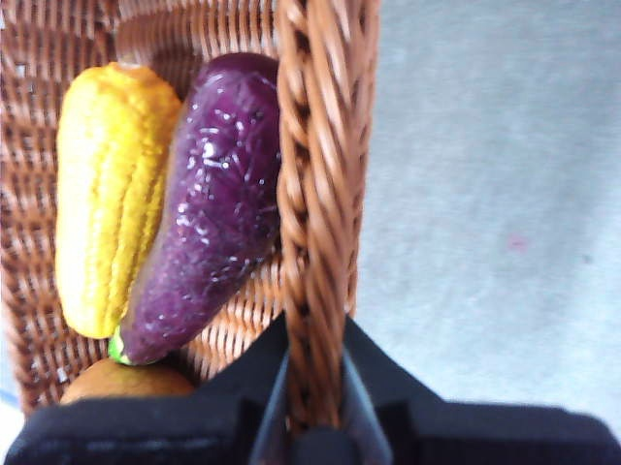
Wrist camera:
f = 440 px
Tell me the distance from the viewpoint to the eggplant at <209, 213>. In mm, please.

133 mm

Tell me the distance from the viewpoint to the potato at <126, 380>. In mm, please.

202 mm

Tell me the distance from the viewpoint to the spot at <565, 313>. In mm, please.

260 mm

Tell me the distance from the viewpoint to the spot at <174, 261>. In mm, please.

146 mm

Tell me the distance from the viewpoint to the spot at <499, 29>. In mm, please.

264 mm

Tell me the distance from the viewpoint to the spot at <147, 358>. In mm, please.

196 mm

